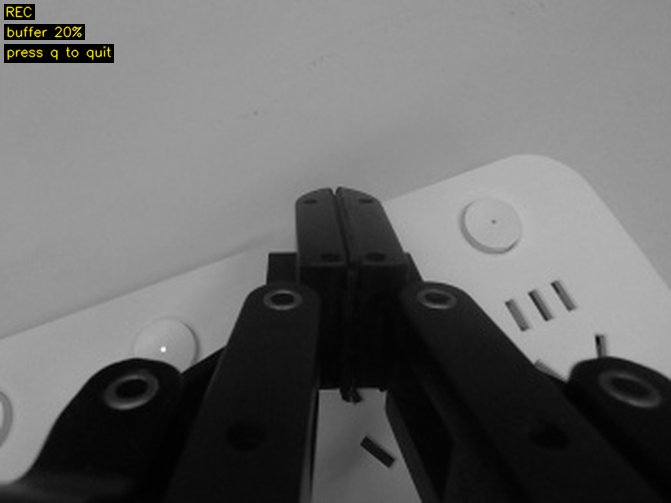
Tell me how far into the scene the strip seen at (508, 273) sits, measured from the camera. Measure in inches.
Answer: approx. 4.5 inches
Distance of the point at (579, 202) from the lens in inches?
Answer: approx. 4.9 inches
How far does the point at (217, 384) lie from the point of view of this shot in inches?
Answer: approx. 2.2 inches
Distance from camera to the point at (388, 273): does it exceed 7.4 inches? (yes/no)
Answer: no
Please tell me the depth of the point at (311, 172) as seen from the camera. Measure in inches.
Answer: approx. 6.3 inches
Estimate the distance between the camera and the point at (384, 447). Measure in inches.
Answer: approx. 3.8 inches
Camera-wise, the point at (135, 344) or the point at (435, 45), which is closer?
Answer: the point at (135, 344)
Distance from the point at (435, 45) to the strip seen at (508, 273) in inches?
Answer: approx. 4.6 inches
